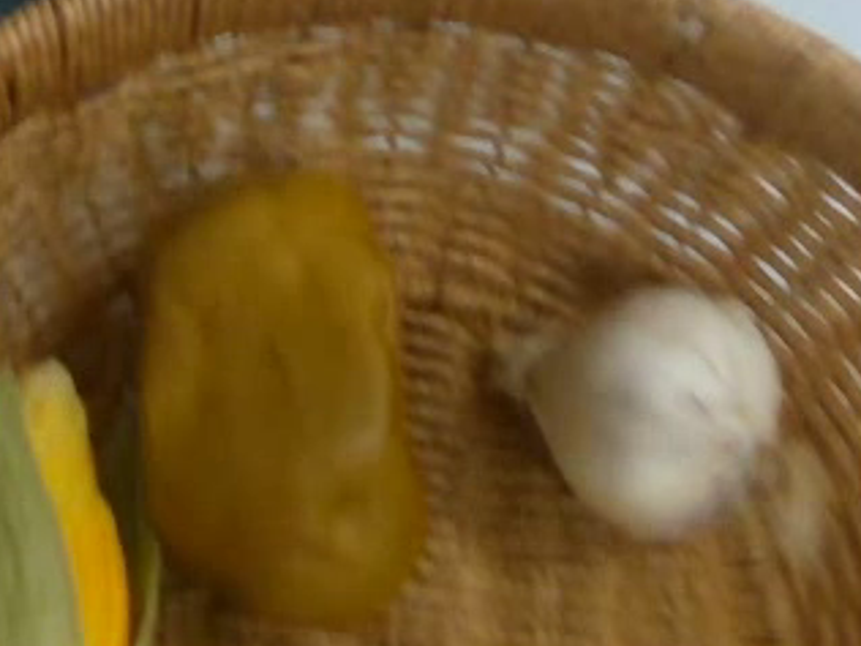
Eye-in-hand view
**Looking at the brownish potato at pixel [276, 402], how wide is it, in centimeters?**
It measures about 5.0 centimeters.

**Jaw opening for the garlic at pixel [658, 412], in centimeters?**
About 4.7 centimeters across.

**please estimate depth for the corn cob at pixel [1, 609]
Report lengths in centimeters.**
Looks like 28.7 centimeters.

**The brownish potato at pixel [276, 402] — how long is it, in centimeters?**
It comes to about 8.8 centimeters.

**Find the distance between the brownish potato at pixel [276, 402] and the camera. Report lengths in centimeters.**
It's roughly 30.4 centimeters from the lens.

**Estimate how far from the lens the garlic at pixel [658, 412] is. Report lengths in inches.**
Around 12.4 inches.

